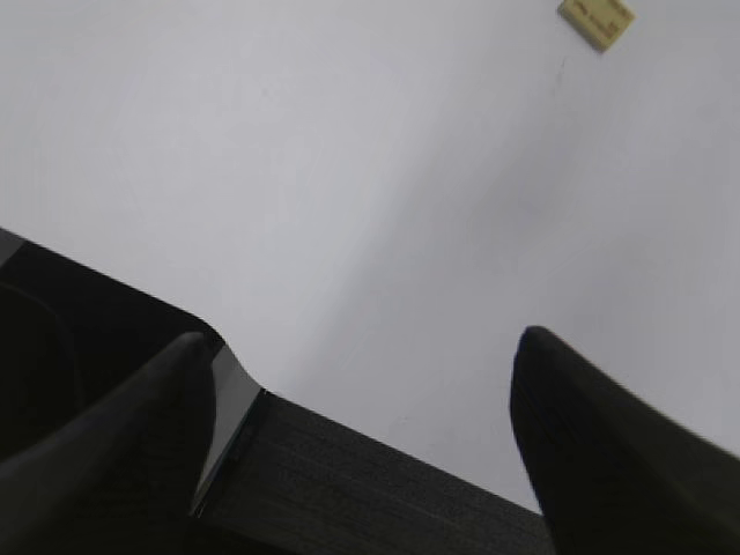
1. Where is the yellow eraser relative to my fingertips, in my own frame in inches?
4.7 to the right, then 2.5 up, then 7.9 forward
